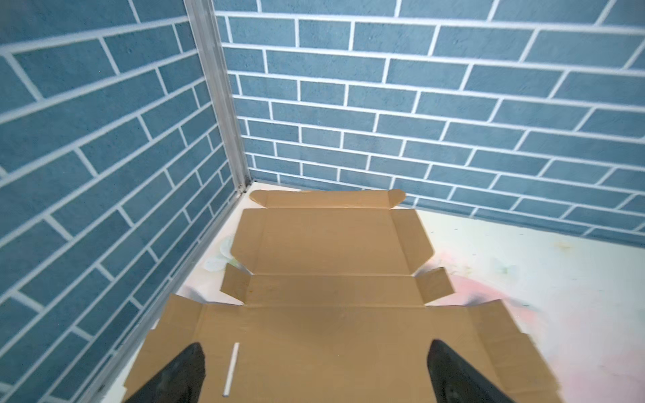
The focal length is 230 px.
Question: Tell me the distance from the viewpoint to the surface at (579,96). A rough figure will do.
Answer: 34 centimetres

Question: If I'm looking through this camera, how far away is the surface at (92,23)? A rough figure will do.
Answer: 25 centimetres

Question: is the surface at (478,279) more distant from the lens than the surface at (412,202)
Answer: no

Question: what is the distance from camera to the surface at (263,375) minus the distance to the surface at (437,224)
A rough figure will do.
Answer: -18 centimetres

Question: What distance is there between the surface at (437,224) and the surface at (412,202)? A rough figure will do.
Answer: 9 centimetres

